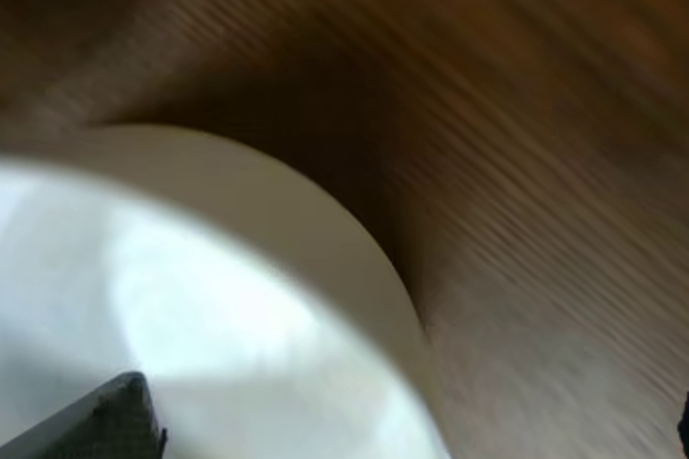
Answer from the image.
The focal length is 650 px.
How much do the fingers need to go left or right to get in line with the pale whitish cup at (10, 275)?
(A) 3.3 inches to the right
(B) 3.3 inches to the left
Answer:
(B) 3.3 inches to the left
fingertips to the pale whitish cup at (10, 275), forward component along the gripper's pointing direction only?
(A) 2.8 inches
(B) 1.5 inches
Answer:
(B) 1.5 inches
